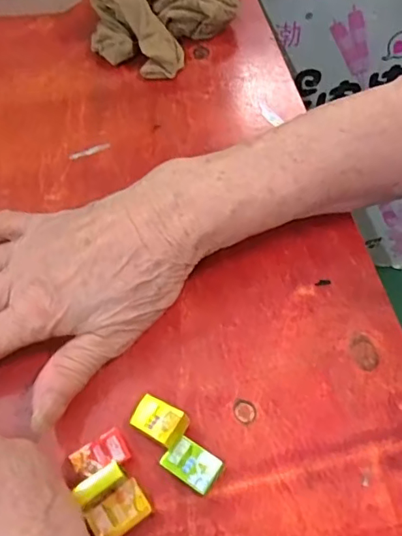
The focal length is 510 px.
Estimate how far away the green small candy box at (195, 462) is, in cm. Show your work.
Edge pixels: (167, 449), (215, 481)
True size ~ 2.7 cm
Size in the image = sqrt((215 - 167)**2 + (481 - 449)**2) = 58 px
Distance from the camera = focal length * true size / size in the image = 510 * 2.7 / 58 = 23.7 cm
